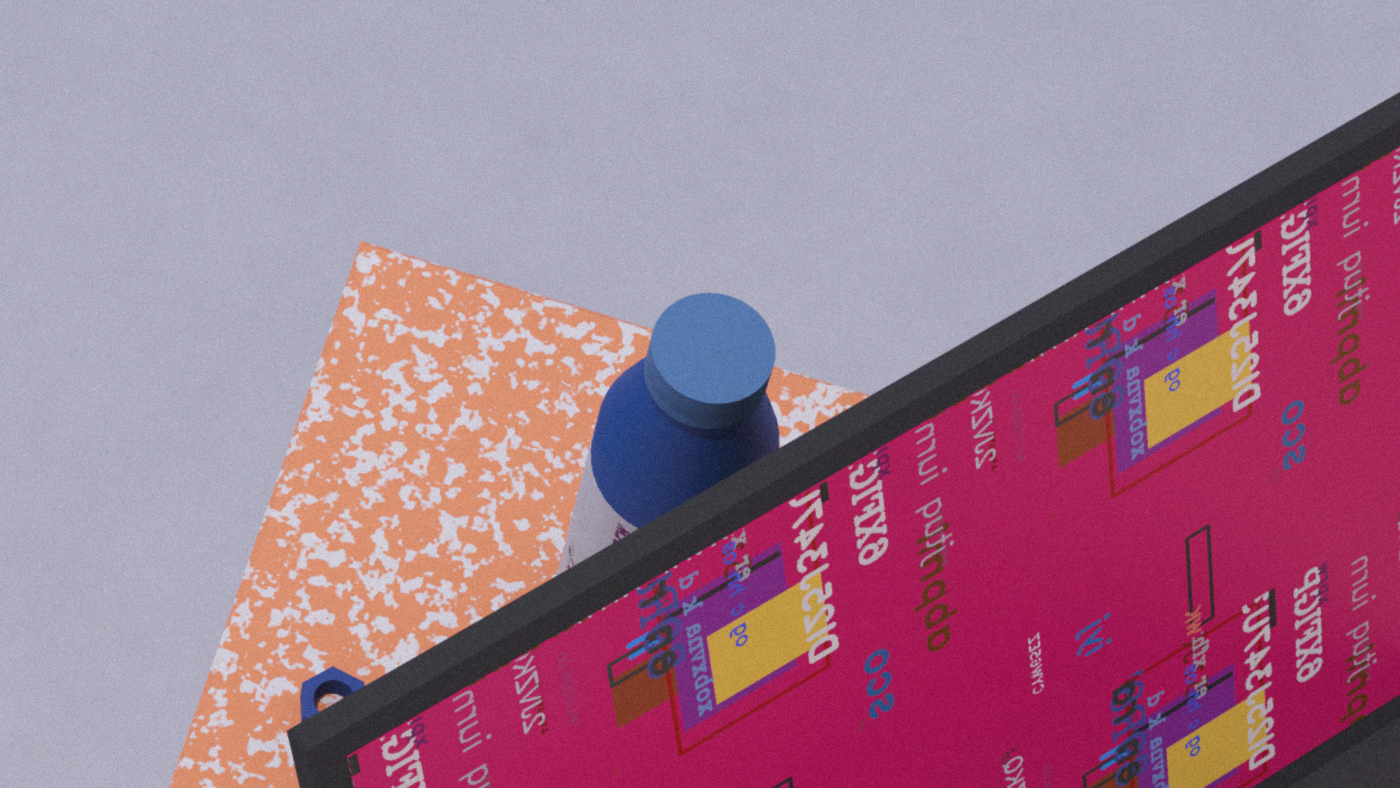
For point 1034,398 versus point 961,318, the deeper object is point 961,318.
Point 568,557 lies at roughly 132 cm from the camera.
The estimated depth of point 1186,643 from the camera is 128 cm.
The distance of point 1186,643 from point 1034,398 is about 12 cm.
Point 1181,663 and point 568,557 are 16 cm apart.
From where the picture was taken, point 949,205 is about 254 cm away.
